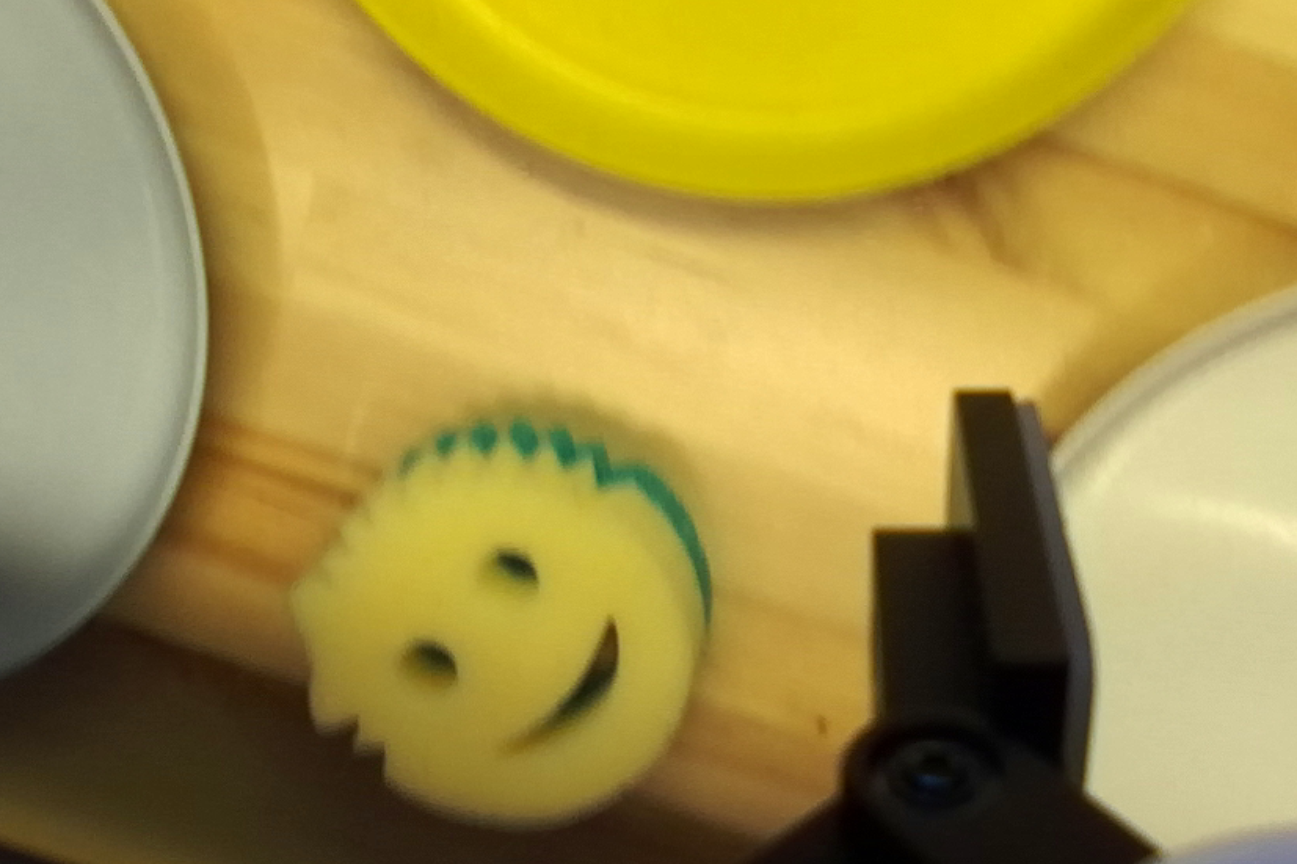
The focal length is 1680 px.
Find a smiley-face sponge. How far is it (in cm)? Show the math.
Location: (501, 604)
Edge pixels: (389, 781), (640, 462)
Size in the image = √((640 − 389)² + (781 − 462)²) = 406 px
Real size ≈ 10.6 cm
Distance = focal length × real size / size in the image = 1680 × 10.6 / 406 = 43.9 cm
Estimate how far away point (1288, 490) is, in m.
0.438
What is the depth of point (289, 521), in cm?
46.1
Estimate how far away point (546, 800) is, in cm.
44.2
